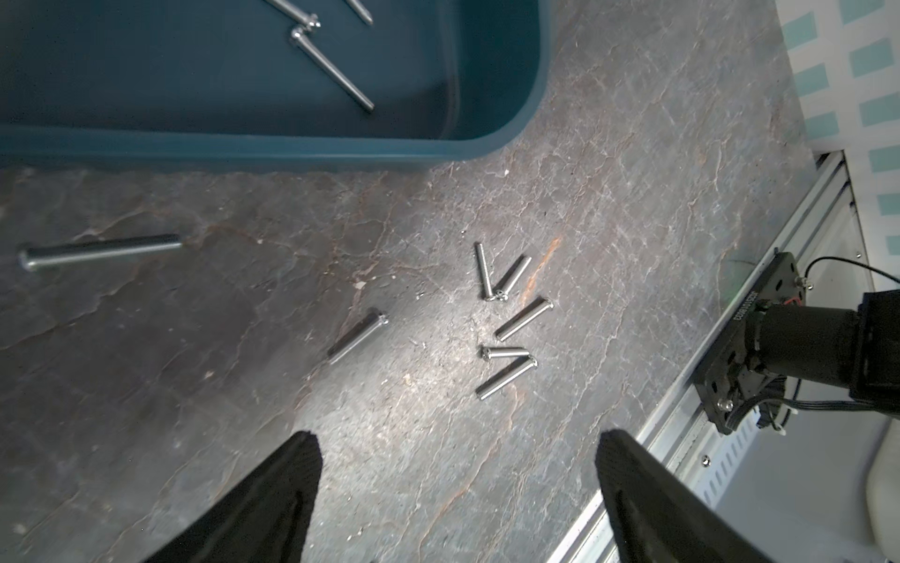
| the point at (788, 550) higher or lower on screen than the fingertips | Lower. |
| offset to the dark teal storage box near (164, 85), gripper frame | Left by 0.11 m / up by 0.09 m / forward by 0.08 m. |
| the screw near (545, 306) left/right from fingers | Right by 0.06 m. |
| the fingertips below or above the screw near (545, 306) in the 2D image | Below. |
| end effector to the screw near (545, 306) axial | 0.11 m. |
